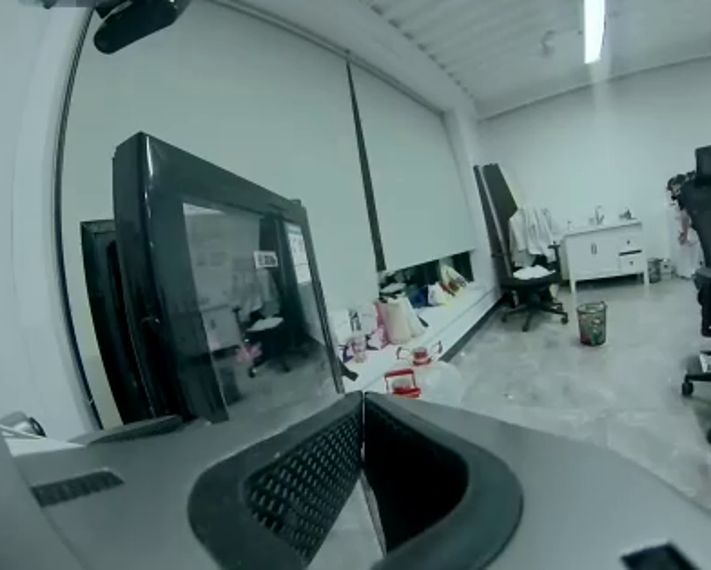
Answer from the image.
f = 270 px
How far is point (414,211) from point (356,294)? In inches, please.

roughly 39.6 in

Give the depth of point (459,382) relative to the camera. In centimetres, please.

110.6 cm, roughly.

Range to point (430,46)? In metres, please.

About 2.200 m.

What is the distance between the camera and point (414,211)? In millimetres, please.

Around 2256 mm.

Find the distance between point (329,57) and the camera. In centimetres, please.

Its depth is about 170.5 cm.

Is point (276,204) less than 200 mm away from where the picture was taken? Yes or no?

No.

